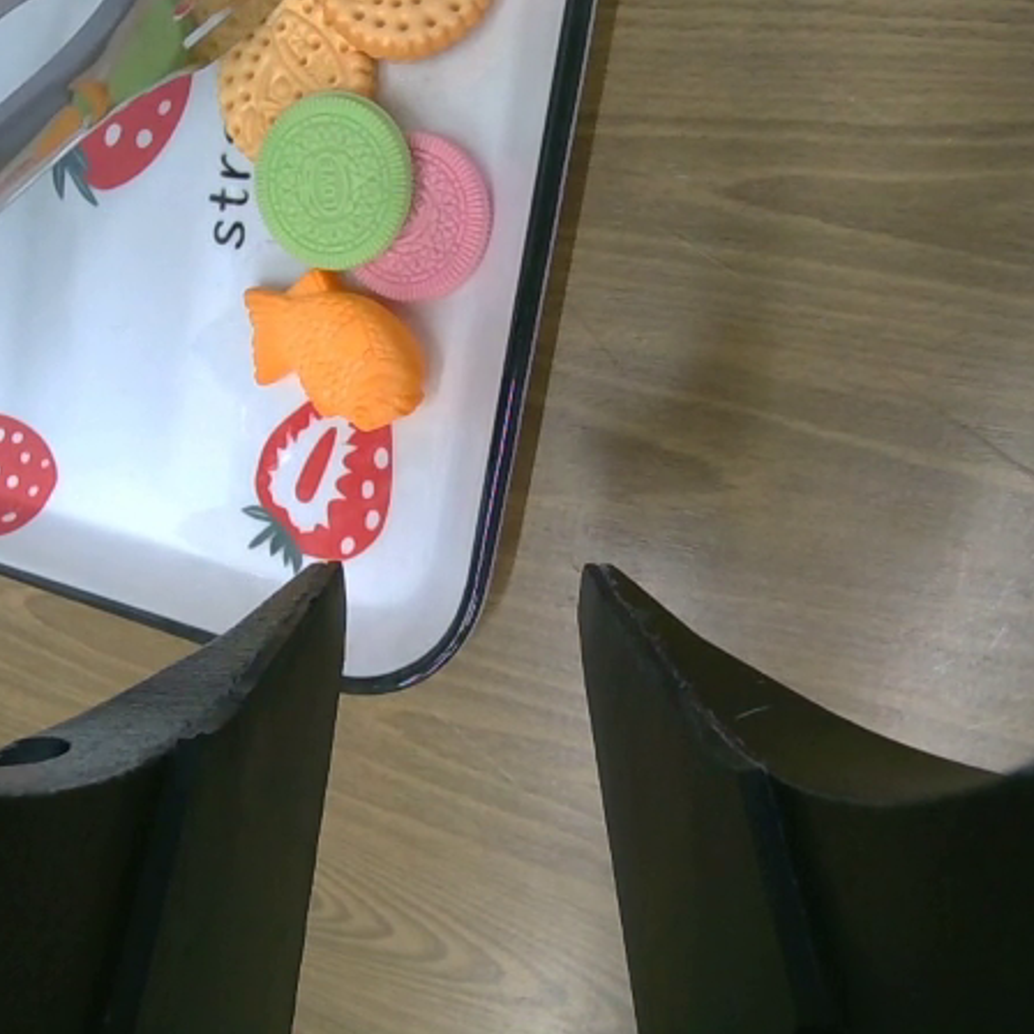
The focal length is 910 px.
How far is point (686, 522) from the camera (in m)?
0.241
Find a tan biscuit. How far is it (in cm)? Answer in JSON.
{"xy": [289, 72], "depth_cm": 24.4}
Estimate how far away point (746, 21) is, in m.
0.215
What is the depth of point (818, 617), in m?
0.233
